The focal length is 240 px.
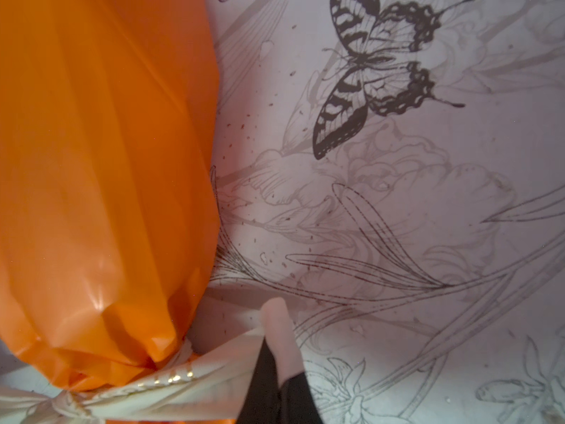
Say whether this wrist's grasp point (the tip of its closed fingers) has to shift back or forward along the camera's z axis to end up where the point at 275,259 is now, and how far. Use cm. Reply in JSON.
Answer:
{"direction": "forward", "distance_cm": 3.1}

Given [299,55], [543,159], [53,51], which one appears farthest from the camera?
[299,55]

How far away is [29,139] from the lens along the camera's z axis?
0.07 m

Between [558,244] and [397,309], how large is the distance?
0.210 ft

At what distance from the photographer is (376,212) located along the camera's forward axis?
0.372 ft

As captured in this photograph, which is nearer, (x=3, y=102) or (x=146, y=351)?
(x=3, y=102)

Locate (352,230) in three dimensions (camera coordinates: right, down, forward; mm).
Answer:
(34, 8, 116)

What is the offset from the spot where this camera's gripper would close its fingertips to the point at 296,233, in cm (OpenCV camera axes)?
(1.0, -3.8, 2.8)

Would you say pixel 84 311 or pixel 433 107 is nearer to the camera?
pixel 84 311

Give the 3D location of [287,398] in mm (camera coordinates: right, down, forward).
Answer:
(1, 46, 64)

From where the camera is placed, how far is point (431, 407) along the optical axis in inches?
4.08

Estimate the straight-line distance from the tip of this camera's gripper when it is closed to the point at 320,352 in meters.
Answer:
0.03

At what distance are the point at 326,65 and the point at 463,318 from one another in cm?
12.7

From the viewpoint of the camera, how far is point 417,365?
0.11 m

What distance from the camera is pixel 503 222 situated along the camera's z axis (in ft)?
0.33

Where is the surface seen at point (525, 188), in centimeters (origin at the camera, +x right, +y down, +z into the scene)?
(9.8, -0.9, 9.8)

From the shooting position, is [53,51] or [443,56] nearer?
[53,51]

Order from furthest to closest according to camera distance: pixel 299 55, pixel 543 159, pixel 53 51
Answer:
pixel 299 55, pixel 543 159, pixel 53 51

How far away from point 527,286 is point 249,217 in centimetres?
12.2

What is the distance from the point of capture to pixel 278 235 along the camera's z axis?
0.415 ft

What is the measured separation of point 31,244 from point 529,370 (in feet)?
0.61

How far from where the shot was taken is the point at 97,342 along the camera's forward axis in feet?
0.29

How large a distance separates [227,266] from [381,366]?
87mm

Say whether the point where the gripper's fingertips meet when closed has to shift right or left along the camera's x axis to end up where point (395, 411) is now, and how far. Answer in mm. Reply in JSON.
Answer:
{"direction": "right", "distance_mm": 53}

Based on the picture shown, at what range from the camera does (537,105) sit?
0.10 metres

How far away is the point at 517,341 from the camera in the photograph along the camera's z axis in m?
0.10

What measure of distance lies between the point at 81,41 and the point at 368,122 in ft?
0.37
